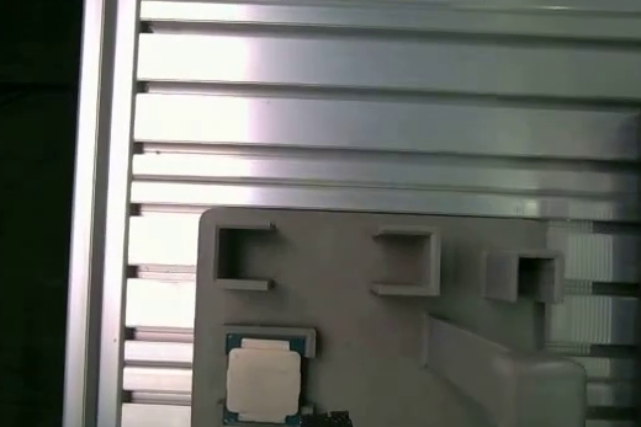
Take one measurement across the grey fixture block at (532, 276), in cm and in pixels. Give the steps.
True size ~ 4.5 cm
Opposite edges: (483, 276), (563, 276)
Size in pixels = 563 - 483 = 80 px
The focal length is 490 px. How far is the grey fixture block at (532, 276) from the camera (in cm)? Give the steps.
Distance = focal length * true size / size in pixels = 490 * 4.5 / 80 = 27.6 cm
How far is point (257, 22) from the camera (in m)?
0.32
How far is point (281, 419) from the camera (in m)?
0.29
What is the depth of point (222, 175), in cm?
31.5
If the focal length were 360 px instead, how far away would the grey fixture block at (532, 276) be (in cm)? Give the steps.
Distance = focal length * true size / size in pixels = 360 * 4.5 / 80 = 20.2 cm
